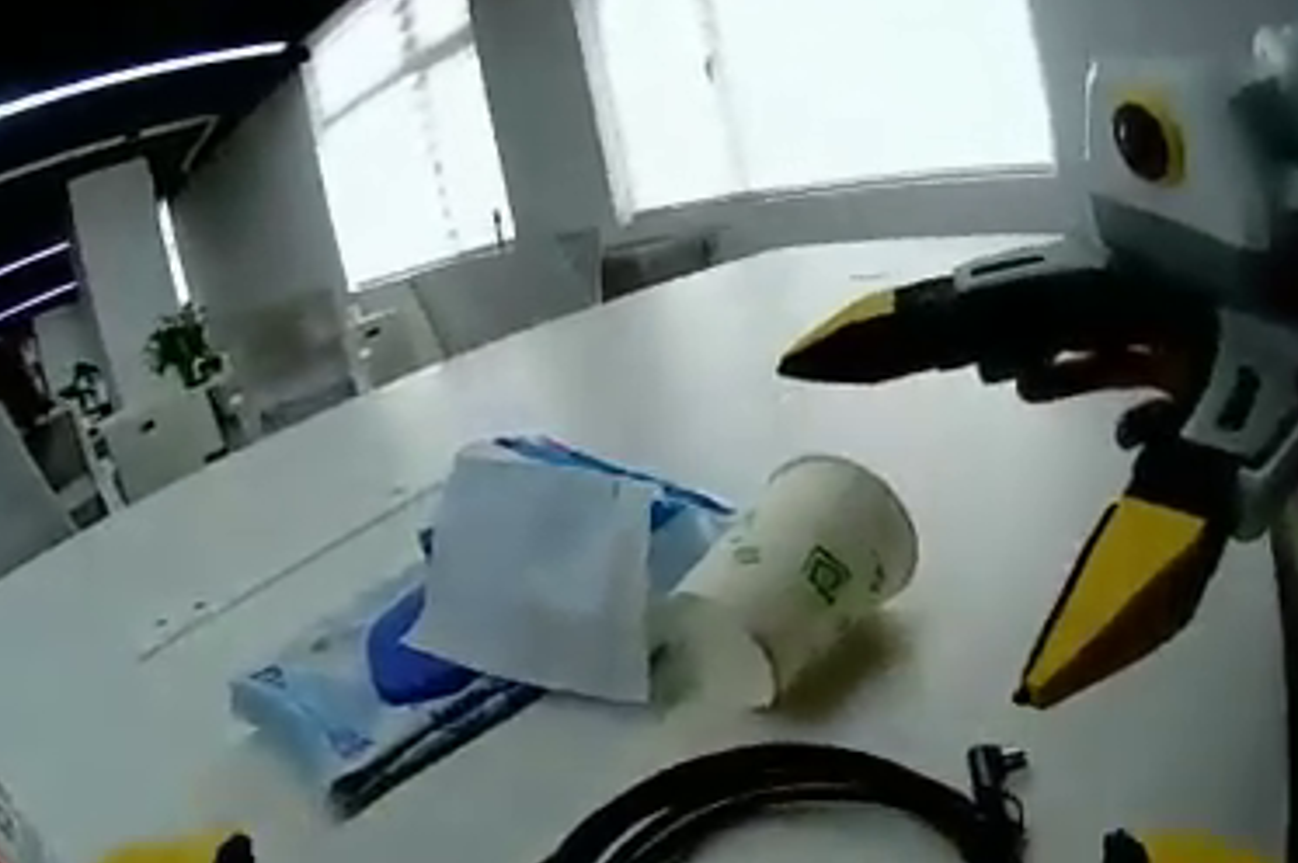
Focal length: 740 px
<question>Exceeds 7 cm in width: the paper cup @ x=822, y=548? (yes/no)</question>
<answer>no</answer>
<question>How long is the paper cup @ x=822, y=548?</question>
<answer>10.1 cm</answer>
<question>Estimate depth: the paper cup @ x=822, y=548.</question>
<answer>25.5 cm</answer>
